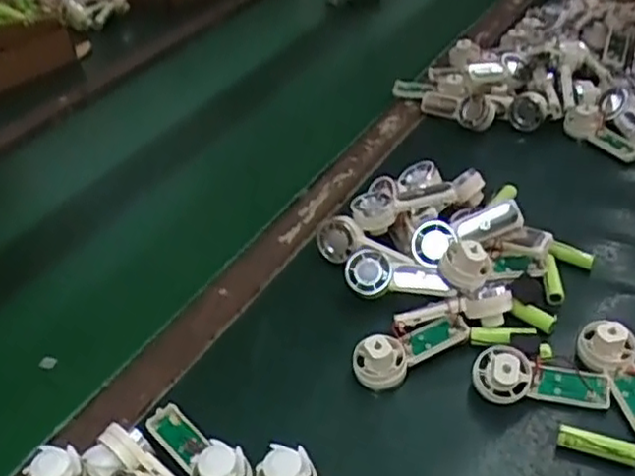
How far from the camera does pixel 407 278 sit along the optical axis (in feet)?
1.808

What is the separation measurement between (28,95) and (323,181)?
43.4 cm

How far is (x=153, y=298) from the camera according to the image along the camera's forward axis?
1037 mm

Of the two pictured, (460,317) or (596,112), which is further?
(596,112)

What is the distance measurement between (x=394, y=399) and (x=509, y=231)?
17.1cm

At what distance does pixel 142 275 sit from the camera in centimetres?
102.4

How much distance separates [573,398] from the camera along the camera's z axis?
47.6 centimetres

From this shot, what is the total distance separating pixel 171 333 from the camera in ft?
1.835

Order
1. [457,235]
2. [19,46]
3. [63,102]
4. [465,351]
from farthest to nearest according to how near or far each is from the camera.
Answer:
[19,46] → [63,102] → [457,235] → [465,351]

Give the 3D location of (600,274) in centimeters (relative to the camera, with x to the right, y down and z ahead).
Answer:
(23.4, 3.0, 55.8)

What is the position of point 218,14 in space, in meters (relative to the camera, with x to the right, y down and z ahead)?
(-0.185, -0.418, 1.262)

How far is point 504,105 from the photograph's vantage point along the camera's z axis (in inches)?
28.49

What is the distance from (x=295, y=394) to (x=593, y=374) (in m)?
0.217

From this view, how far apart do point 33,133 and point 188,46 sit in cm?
55.3

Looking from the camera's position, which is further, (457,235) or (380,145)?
(380,145)

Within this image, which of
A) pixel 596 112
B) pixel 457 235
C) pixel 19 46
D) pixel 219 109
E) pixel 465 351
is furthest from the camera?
pixel 219 109

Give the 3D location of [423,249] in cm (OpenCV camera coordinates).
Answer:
(9.0, 1.0, 57.3)

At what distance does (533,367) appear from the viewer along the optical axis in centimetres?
48.0

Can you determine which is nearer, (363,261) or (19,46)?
(363,261)

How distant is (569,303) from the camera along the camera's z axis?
53.8 centimetres

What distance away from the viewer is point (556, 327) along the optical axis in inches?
20.56

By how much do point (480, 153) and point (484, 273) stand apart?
0.278m

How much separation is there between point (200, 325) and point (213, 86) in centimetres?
95.8
